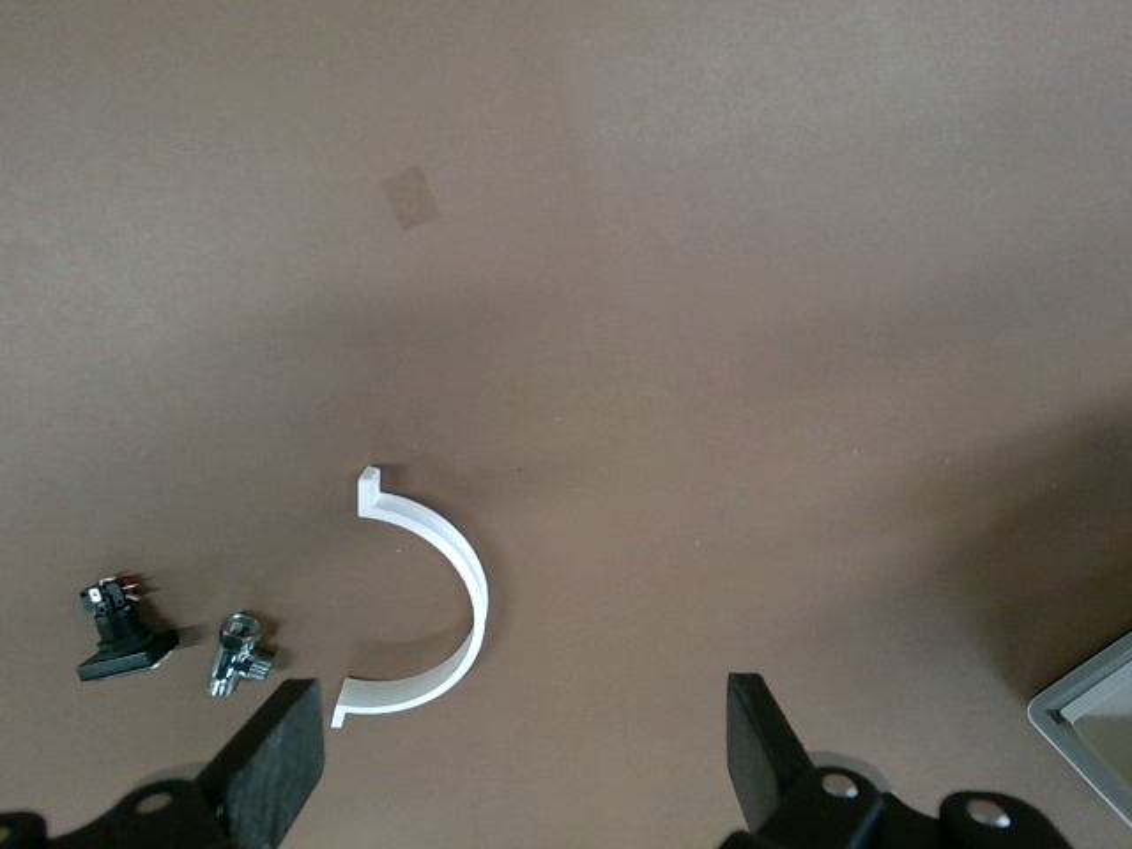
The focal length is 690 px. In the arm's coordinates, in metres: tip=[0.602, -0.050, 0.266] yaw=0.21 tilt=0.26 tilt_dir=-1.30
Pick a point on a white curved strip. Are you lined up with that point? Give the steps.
White curved strip: pixel (363, 697)
Where the gripper would land: (546, 387)
Offset right in the picture ≈ -0.133 m
Offset up in the picture ≈ -0.215 m
Picture right, in the arm's axes = (cos(yaw), sin(yaw)) = (cos(0.21), sin(0.21)) = (0.978, 0.208)
Picture up, in the arm's axes = (-sin(yaw), cos(yaw)) = (-0.208, 0.978)
Move = offset right · picture right + offset up · picture up = -0.133 · (0.978, 0.208) + (-0.215) · (-0.208, 0.978) = (-0.085, -0.238) m
Goal = tip + move = (0.602, -0.050) + (-0.085, -0.238) = (0.517, -0.288) m
Length of the move = √((-0.085)² + (-0.238)²) = 0.253 m
Lined up (within 0.02 m)? 0.253 ≥ 0.02, so no
